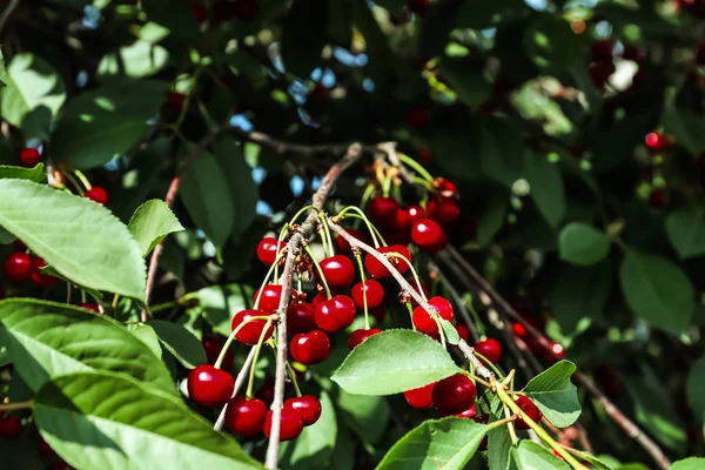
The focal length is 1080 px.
The green leaf at (394,364) is how far from the camera?
1. 32.5cm 2. 46.5cm
2

How far is the red cherry at (209,385) from where the picture was taken?
1. 28.8cm 2. 47.8cm
2

So how far away from us is the cherry stem at (255,360) in this picture?
1. 46.7cm 2. 30.5cm
1

Is the camera more than 20cm away from the ripe cherry at (454,394)?
1. No 2. Yes
2

Estimate the camera's range to the spot at pixel (434,355).
1. 46.5cm 2. 28.5cm
1

Is the separation between the spot at pixel (55,254) and the camera under 60cm?
1. No 2. Yes
2

Guess how far the spot at pixel (6,311) is from the lens.
1. 20.3cm 2. 44.0cm
2

